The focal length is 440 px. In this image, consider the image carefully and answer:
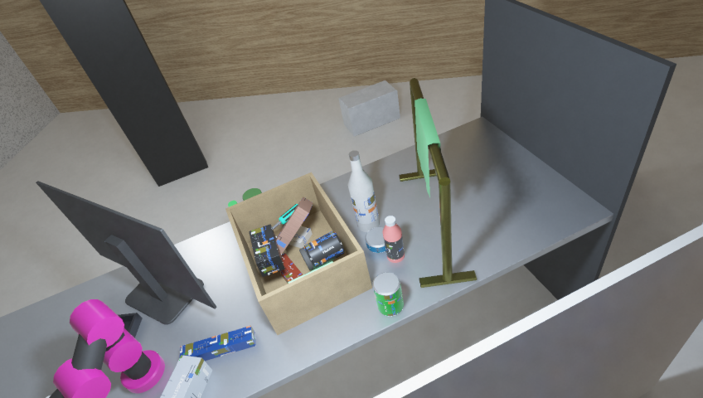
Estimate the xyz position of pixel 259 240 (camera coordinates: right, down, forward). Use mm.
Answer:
(-266, 120, 1258)

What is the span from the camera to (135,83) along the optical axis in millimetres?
2434

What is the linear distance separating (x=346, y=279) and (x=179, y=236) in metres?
1.605

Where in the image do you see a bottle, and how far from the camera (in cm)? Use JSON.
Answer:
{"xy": [362, 195], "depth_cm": 132.9}

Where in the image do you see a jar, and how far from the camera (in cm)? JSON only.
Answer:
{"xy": [322, 250], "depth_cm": 121.8}

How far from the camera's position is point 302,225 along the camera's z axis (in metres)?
1.513

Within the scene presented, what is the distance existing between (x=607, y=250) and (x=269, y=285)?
110.3 cm

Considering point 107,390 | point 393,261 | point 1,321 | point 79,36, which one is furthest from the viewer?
point 79,36

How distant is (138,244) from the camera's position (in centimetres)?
115.9

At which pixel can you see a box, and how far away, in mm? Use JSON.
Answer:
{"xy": [293, 224], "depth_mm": 1282}

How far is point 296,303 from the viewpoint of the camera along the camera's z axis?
117.4cm

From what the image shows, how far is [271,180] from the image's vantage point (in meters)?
2.717

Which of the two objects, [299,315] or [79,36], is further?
[79,36]

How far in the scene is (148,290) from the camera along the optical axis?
4.442ft

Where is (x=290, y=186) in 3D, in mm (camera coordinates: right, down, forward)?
(-200, -42, 1432)

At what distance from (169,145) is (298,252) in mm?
1692

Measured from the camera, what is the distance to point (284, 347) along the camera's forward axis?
47.01 inches

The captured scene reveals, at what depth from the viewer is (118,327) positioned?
1037mm

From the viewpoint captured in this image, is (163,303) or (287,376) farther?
(163,303)

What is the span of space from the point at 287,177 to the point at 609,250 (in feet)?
5.781
